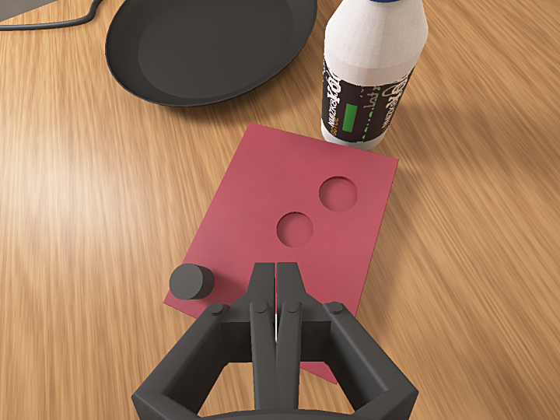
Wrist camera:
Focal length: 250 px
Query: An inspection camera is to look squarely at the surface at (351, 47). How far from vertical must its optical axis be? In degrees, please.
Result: 58 degrees.
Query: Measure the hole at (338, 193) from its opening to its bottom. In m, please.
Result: 0.005 m.
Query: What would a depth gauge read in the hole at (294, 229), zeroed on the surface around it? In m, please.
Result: 0.004 m.
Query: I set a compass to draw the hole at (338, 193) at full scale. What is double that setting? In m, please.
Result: 0.029 m.
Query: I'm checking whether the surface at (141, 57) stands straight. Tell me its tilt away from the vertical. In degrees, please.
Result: 89 degrees.
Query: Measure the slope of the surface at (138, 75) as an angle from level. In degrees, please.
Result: 27 degrees.
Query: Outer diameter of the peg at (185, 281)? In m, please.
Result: 0.022 m.
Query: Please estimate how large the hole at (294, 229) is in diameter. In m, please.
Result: 0.027 m.
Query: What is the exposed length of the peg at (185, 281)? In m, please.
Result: 0.020 m.
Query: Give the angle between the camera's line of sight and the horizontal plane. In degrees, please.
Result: 70 degrees.
